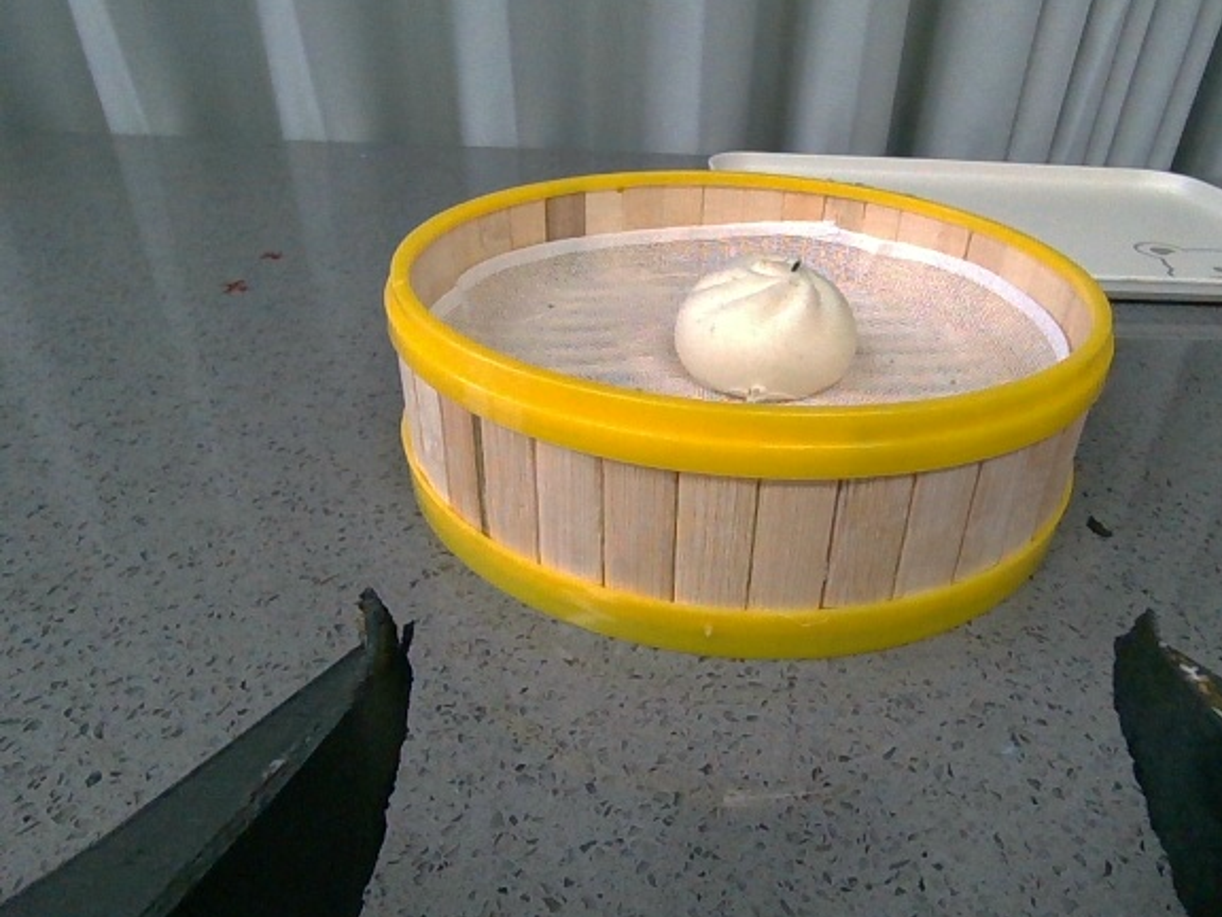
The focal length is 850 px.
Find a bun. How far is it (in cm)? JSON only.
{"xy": [766, 327], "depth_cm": 25.8}
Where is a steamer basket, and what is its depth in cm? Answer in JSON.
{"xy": [743, 535], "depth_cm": 18.9}
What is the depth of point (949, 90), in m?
0.693
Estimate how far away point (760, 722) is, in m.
0.191
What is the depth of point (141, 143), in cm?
67.2
